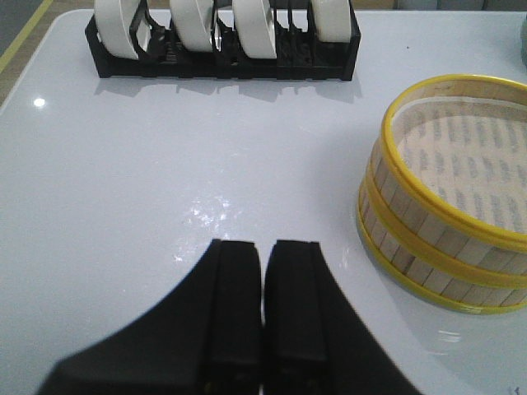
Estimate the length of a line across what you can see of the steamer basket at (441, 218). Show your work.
True size ≈ 22.3 cm
Opposite edges: (442, 76), (442, 304)
Size in pixels = 304 - 76 = 228 px
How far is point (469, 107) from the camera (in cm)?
43.3
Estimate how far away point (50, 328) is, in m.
0.382
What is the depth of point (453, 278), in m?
0.367
